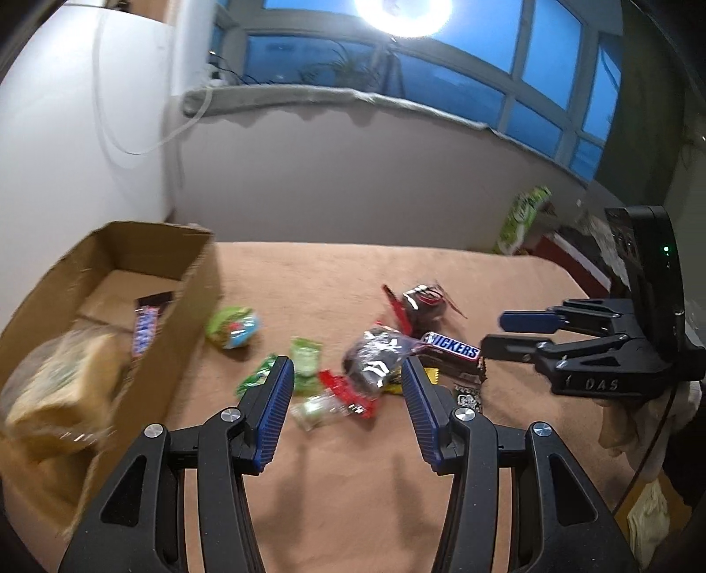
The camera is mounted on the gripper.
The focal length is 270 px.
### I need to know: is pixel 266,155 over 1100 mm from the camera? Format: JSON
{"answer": false}

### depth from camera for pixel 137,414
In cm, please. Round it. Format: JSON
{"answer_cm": 11}

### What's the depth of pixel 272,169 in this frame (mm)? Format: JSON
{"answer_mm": 624}

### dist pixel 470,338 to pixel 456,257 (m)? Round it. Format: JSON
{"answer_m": 0.15}

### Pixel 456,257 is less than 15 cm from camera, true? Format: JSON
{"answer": false}

